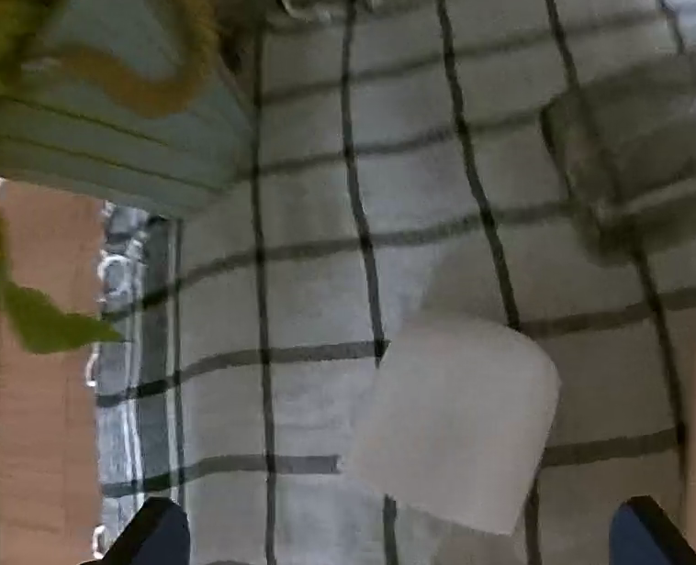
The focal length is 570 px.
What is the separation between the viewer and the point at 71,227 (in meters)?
0.409

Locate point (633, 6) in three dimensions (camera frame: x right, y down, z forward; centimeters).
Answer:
(14.7, -15.3, 25.0)

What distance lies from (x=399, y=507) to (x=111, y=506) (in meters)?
0.188

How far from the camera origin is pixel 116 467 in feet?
1.009

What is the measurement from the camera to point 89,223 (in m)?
0.398

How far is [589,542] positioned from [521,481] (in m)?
0.054

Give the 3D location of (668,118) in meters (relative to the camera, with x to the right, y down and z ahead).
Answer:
(0.140, -0.077, 0.216)

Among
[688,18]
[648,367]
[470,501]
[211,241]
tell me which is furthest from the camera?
[211,241]

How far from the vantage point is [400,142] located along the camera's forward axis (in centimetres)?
28.5

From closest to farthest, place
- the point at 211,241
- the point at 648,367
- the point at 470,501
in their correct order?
the point at 470,501 → the point at 648,367 → the point at 211,241

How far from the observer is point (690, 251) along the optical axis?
0.206 meters

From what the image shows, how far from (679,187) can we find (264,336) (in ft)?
0.684

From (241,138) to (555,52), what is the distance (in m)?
0.180

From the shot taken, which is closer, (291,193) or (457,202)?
(457,202)

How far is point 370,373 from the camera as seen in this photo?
0.254 m

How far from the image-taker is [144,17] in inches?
8.64

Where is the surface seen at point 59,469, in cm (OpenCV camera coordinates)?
(-20.4, 12.3, 34.1)

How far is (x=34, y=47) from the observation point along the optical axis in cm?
17.4

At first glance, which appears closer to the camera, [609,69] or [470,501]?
[470,501]

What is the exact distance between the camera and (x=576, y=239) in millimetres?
230

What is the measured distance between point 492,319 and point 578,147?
0.084 meters

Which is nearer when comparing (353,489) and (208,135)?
(353,489)

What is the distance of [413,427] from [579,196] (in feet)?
0.402
